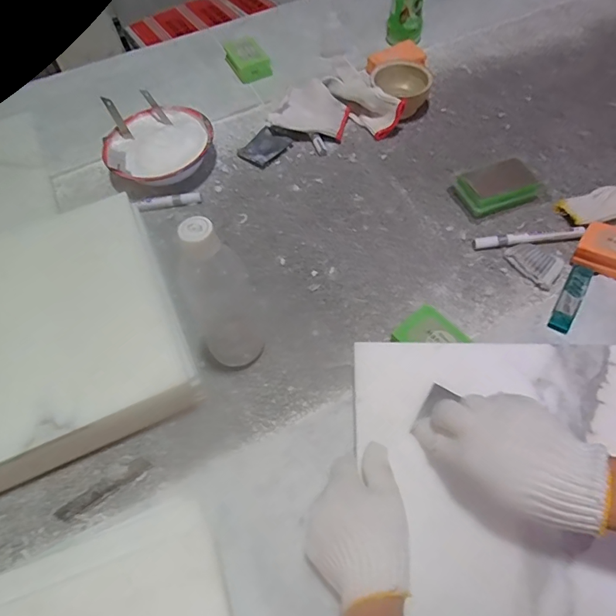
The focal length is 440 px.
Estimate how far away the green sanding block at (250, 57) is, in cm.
82.3
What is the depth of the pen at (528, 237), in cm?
58.8
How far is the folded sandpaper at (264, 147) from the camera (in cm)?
71.7
